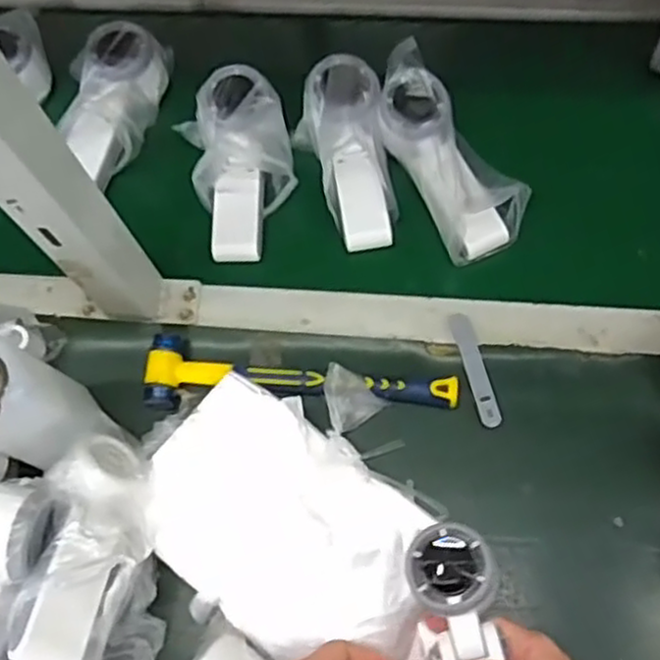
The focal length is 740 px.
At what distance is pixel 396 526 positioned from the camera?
52.7 centimetres

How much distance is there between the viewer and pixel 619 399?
564mm

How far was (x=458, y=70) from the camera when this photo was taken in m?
0.92

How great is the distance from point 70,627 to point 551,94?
0.75 m

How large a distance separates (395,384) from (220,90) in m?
0.30

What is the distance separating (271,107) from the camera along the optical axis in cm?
65.5

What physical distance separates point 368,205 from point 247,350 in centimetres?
16.3

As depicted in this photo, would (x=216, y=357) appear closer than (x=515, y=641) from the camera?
No

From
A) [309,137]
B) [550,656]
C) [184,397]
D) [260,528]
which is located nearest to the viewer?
[550,656]

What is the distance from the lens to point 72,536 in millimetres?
479

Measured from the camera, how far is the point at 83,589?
1.506 ft

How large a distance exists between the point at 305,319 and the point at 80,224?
0.20 m

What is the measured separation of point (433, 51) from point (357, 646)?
70.9 cm

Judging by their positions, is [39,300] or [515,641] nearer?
[515,641]

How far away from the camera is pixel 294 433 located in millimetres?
540

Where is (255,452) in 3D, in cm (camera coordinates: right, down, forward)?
(-5.5, 9.1, 54.7)

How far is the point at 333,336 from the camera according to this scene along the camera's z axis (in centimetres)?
61.8

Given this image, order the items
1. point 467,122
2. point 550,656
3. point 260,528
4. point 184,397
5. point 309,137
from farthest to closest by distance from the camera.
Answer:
point 467,122, point 309,137, point 184,397, point 260,528, point 550,656

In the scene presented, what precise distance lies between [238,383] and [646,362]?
1.060 ft

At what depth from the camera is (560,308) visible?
603 millimetres

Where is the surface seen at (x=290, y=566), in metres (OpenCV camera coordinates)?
(-0.028, 0.170, 0.525)

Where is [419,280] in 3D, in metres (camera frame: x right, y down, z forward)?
(0.081, -0.044, 0.655)

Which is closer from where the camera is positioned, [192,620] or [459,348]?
[192,620]
